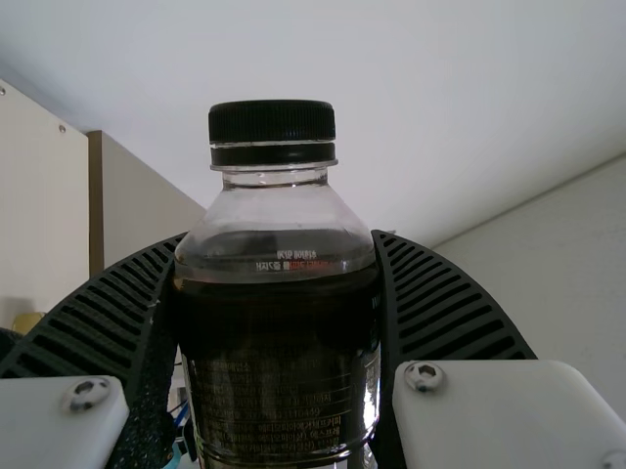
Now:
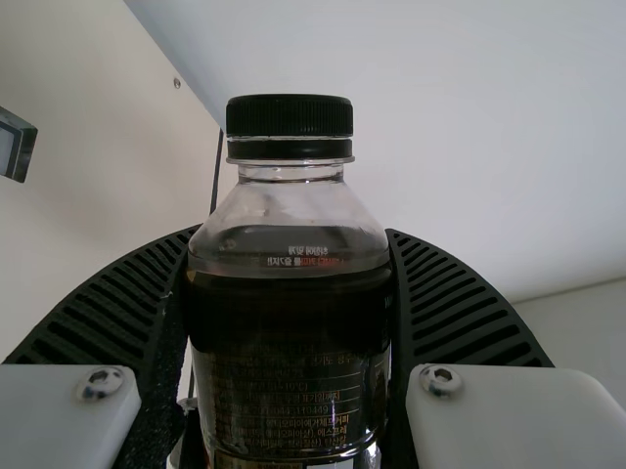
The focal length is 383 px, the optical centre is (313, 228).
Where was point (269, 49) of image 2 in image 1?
out of view
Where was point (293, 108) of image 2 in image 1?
on the gripper
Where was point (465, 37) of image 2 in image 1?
out of view
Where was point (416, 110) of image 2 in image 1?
out of view
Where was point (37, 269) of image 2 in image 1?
out of view
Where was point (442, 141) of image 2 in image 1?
[257, 38]
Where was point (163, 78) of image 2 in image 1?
out of view
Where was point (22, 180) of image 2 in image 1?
out of view
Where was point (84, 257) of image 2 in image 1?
out of view
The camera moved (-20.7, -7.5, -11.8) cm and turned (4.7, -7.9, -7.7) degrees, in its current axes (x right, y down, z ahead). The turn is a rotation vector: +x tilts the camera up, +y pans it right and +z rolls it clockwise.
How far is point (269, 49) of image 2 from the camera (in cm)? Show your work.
Match in image 1: out of view, so can't triangulate
Depth ≈ 54.5 cm
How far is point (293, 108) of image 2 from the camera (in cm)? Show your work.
Match in image 1: it moves with the camera, so can't triangulate
Depth ≈ 9.9 cm
